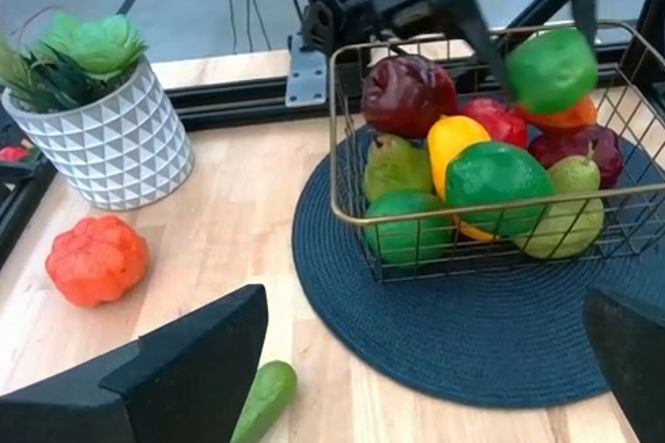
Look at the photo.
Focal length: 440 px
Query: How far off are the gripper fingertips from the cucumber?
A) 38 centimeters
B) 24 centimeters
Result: B)
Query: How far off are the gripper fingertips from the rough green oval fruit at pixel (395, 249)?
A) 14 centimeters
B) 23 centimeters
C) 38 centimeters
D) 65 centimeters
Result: B)
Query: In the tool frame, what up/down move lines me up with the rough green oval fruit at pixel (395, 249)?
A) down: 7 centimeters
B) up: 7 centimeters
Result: A)
